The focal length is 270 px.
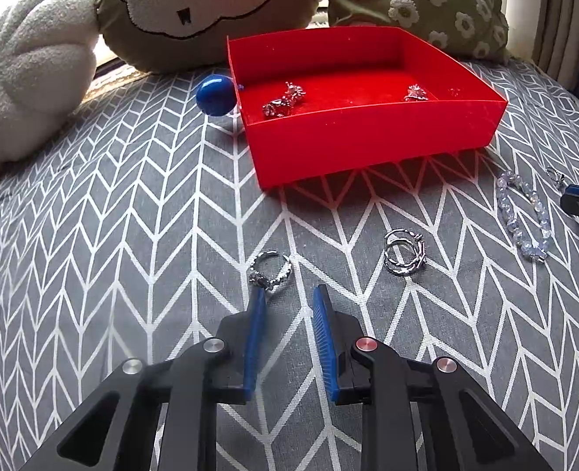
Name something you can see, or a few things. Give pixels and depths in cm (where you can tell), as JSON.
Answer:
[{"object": "red tray", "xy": [372, 142], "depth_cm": 15.4}, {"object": "silver beaded ring", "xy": [269, 271]}, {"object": "blue ball", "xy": [216, 95], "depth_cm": 17.9}, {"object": "twisted silver ring", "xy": [405, 251]}, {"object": "white knot", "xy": [30, 67]}]

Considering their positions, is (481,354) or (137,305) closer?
(481,354)

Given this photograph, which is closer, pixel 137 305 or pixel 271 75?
pixel 137 305

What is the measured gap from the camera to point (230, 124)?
0.219 metres

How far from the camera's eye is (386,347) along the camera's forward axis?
77mm

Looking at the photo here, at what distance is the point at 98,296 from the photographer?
13.8 cm

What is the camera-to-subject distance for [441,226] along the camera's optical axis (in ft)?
0.481

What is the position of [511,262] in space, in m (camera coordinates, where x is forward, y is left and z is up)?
(0.127, -0.141, -0.018)

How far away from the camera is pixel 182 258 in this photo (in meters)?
0.150

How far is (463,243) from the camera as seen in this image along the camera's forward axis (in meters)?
0.139

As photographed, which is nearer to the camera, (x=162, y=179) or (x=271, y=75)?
(x=162, y=179)

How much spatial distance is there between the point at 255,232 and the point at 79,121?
1.198ft

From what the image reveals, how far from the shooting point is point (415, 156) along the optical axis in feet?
0.572

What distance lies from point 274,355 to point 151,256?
0.096 meters

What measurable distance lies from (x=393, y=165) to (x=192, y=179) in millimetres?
145

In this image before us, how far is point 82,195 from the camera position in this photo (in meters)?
0.191

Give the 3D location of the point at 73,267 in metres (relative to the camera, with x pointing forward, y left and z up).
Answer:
(0.151, 0.159, -0.025)

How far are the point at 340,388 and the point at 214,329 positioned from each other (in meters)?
0.079
